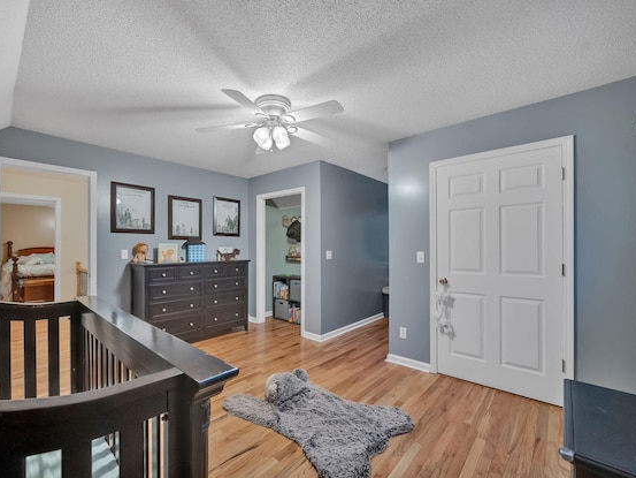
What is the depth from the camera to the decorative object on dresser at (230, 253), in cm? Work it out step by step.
Opposite edges: (216, 253), (240, 253)
Real span across the line of sight ≈ 35.1 cm
Span in the image = 240 − 216 = 24 px
Focal length ≈ 300 px
Distance from the camera = focal length × real span / span in the image = 300 × 35.1 / 24 = 438.8 cm
